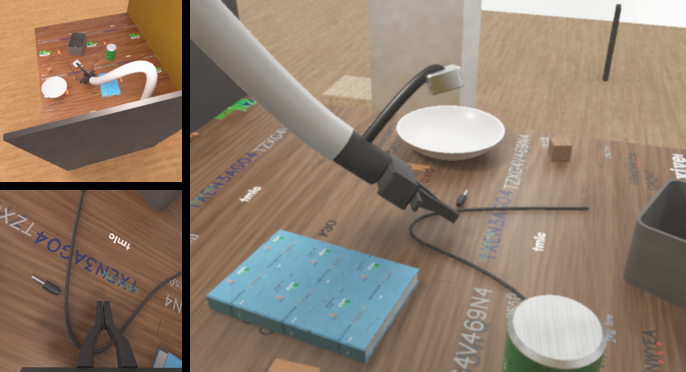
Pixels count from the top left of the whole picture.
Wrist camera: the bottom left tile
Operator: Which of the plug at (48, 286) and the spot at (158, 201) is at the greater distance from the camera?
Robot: The spot at (158, 201) sits farther back.
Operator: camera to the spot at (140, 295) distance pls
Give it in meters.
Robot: That's 0.189 m.
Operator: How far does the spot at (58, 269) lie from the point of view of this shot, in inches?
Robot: I'd estimate 6.7 in.
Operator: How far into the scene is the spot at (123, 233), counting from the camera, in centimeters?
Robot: 20.7 cm.
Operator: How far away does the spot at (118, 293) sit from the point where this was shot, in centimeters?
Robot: Its depth is about 18.2 cm.
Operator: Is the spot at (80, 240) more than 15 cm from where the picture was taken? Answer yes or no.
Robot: yes
